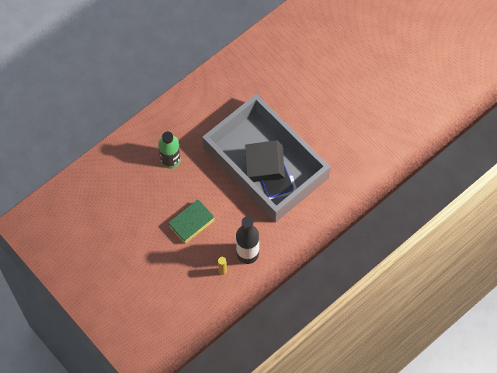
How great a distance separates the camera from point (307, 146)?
355.8 cm

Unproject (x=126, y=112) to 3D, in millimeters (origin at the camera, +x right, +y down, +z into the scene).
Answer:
(-438, -266, 4669)

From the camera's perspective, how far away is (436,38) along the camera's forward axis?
148.76 inches

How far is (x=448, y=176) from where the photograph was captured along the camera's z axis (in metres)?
4.57

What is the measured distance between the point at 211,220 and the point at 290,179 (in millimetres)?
249

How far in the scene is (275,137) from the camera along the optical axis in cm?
364.8

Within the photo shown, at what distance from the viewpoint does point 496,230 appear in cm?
355.3

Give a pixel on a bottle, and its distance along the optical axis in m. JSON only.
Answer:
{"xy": [247, 242], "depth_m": 3.365}

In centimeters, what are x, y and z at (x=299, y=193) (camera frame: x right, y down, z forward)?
(13.7, 1.8, 350.5)

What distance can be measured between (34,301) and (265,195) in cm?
70.9

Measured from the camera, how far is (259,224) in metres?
3.55

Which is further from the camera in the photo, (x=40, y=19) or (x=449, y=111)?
(x=40, y=19)

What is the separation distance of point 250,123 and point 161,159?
0.911ft

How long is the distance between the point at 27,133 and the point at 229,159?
132.2cm

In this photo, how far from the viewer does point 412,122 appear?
367.1 cm

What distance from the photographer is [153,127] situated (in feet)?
12.02

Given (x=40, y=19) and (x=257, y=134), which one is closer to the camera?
(x=257, y=134)

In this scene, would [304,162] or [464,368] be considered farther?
[464,368]
